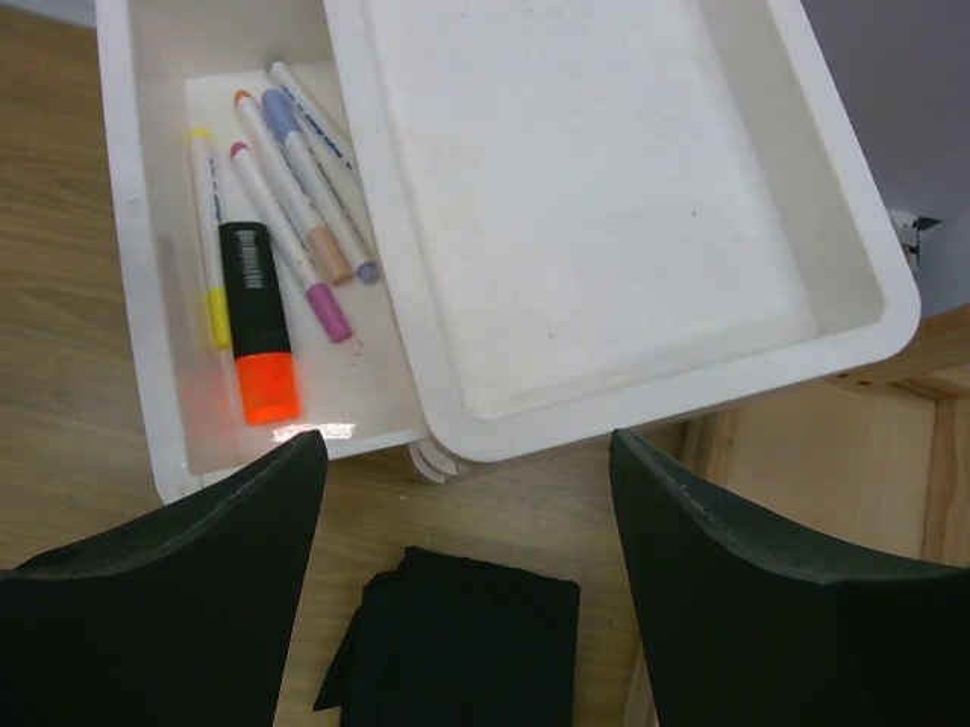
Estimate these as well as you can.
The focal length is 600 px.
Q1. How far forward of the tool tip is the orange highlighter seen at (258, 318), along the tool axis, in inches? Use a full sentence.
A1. Depth-wise, along the approach, the orange highlighter seen at (258, 318) lies in front of the fingers by 5.0 in.

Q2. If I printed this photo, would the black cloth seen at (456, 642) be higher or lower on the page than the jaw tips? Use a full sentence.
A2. In the photo, the black cloth seen at (456, 642) appears lower than the jaw tips.

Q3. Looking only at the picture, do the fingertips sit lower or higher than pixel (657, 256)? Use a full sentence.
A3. In the picture, the fingertips appear lower than pixel (657, 256).

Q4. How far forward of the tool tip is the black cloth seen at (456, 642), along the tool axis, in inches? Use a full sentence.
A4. Depth-wise, along the approach, the black cloth seen at (456, 642) lies in front of the fingers by 1.1 in.

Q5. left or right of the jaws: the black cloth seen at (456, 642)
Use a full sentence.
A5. To line up with the black cloth seen at (456, 642), the gripper must shift left.

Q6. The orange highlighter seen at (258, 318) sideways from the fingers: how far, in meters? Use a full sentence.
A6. In the left-right direction, the orange highlighter seen at (258, 318) is displaced from the claw by 0.107 m to the left.

